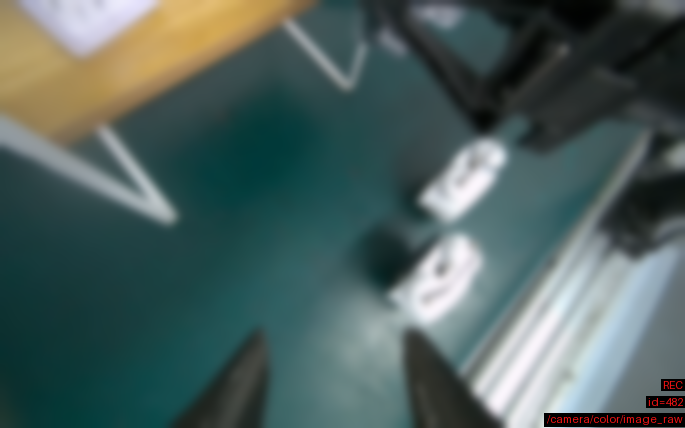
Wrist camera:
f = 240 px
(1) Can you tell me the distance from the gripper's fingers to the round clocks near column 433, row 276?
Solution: 14.2 centimeters
